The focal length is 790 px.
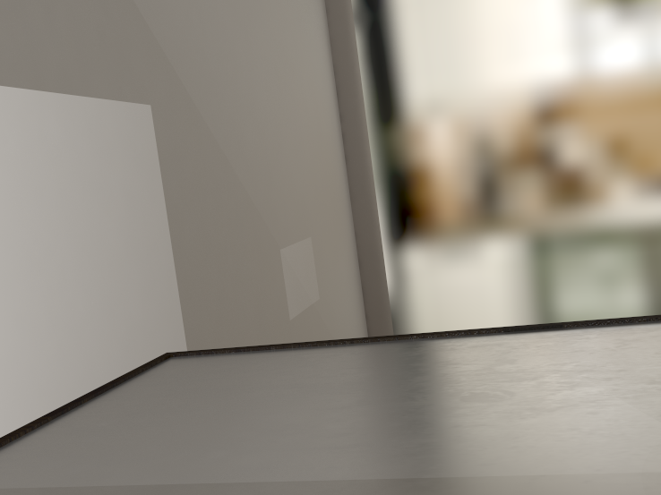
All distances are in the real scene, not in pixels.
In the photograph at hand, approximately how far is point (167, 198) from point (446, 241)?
237 centimetres

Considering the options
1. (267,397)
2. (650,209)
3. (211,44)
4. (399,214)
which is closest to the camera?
(267,397)

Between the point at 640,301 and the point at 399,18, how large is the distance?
6.54 ft

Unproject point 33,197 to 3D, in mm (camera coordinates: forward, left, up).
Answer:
(1725, 649, 110)

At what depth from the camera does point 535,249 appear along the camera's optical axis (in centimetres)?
431

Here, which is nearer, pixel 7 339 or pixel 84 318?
pixel 7 339

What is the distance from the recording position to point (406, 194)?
4.46m

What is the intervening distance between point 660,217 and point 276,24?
7.24 ft

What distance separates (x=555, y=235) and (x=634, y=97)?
2.68ft

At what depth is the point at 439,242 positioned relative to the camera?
4439mm

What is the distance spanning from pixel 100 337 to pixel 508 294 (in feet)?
9.48

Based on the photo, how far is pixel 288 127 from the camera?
11.7ft

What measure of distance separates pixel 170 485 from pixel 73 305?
131 cm

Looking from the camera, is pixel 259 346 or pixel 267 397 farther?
pixel 259 346

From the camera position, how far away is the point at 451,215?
4.41 metres

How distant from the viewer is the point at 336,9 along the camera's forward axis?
4.47 meters

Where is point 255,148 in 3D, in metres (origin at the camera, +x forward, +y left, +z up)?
(3.12, 0.30, 0.39)

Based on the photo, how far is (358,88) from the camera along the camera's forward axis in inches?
177

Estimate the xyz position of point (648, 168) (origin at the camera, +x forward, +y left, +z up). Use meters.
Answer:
(4.12, -1.64, 0.41)

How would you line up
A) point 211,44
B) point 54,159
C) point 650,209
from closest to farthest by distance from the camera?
point 54,159 → point 211,44 → point 650,209

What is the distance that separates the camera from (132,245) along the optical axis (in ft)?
6.94

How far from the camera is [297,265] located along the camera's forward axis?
3.48 m

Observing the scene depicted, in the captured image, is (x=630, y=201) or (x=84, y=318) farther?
(x=630, y=201)
